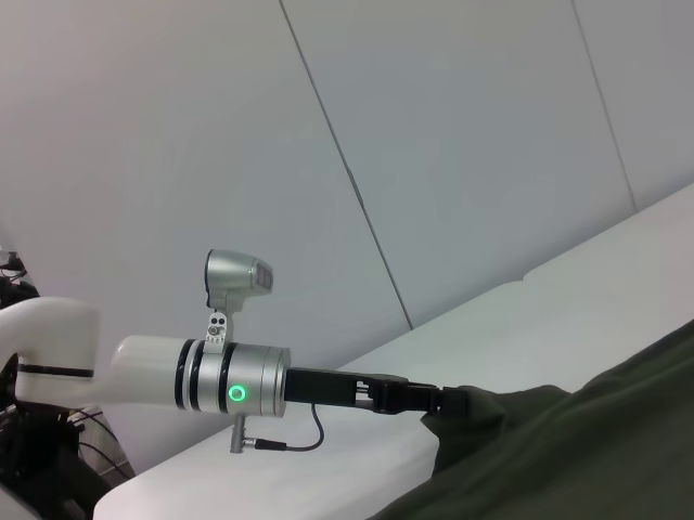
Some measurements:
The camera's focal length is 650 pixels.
### Find the distance between pixel 108,501 and the camera. Give it in inches. Digits only.
28.6

### What's the spatial distance between pixel 127,17 and pixel 294,415 in inches? Digits only.
18.8

### Quick one: depth of pixel 410,113 in inches? Digits only.
33.2

